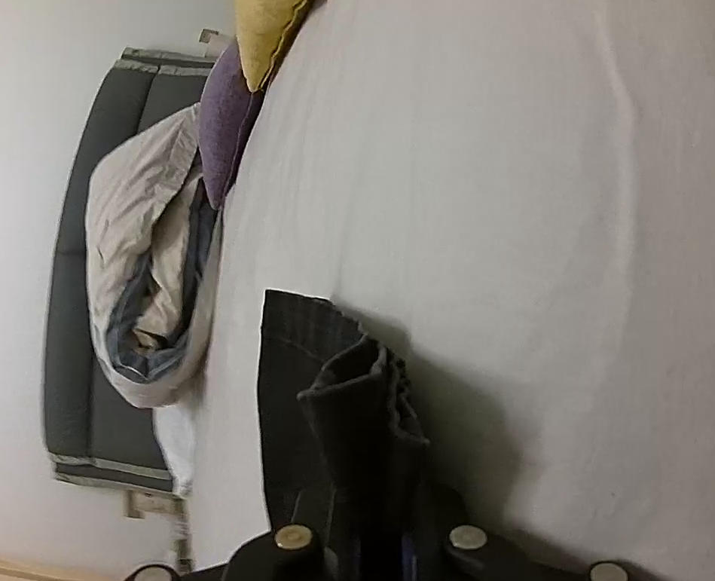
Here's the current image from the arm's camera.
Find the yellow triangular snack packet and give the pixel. no yellow triangular snack packet in this image
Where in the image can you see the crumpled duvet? 147,273
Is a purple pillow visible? yes
